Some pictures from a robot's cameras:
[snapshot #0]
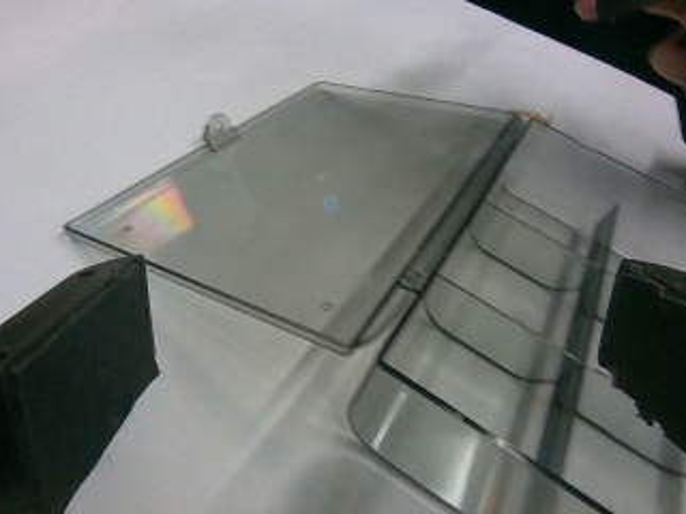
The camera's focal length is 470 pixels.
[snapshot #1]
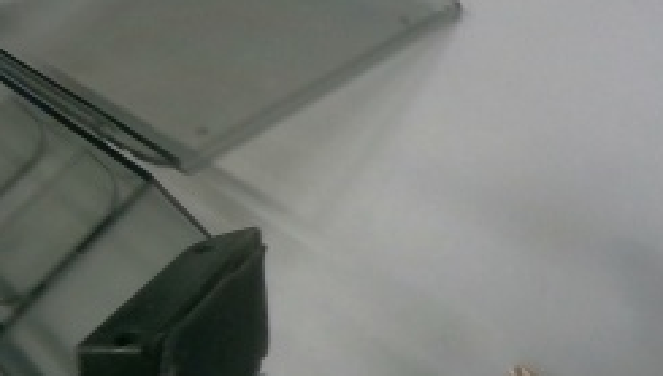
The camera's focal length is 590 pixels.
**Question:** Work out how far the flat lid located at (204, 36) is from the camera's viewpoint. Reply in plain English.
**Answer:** Relative to the camera, the flat lid located at (204, 36) sits at a depth of 275 mm.

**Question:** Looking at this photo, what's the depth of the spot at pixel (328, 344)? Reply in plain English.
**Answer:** Along the camera's viewing axis, the spot at pixel (328, 344) is 160 mm out.

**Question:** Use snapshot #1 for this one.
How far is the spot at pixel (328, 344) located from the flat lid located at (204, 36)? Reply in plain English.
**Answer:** Measured in 3D, the distance from the spot at pixel (328, 344) to the flat lid located at (204, 36) is 166 mm.

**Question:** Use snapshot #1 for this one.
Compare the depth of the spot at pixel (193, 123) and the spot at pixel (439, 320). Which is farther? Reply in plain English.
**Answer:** Given the spot at pixel (193, 123) and the spot at pixel (439, 320), the farther one from the lens is the spot at pixel (193, 123).

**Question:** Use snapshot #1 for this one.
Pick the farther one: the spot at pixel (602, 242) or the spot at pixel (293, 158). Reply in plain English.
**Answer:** Between the spot at pixel (293, 158) and the spot at pixel (602, 242), the one that lies farther from the camera is the spot at pixel (293, 158).

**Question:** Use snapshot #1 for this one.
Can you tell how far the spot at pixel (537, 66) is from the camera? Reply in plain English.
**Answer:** The spot at pixel (537, 66) has a depth from the camera of 191 mm.

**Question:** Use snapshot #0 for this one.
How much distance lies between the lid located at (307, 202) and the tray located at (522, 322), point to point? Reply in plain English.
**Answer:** distance from the lid located at (307, 202) to the tray located at (522, 322) is roughly 111 mm

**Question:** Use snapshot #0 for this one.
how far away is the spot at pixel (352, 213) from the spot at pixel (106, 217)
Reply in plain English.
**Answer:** The spot at pixel (106, 217) and the spot at pixel (352, 213) sit about 108 mm from each other.

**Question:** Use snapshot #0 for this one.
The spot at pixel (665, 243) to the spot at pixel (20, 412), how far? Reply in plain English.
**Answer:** Measured in 3D, the distance from the spot at pixel (665, 243) to the spot at pixel (20, 412) is 285 mm.

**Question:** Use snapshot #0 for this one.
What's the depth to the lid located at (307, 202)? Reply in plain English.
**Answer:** Relative to the camera, the lid located at (307, 202) sits at a depth of 221 mm.

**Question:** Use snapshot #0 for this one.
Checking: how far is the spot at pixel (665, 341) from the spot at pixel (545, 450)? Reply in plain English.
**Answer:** The distance from the spot at pixel (665, 341) to the spot at pixel (545, 450) is 120 mm.

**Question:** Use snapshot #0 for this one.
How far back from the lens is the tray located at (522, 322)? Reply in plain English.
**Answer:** Seen from the camera, the tray located at (522, 322) lies at a depth of 205 mm.

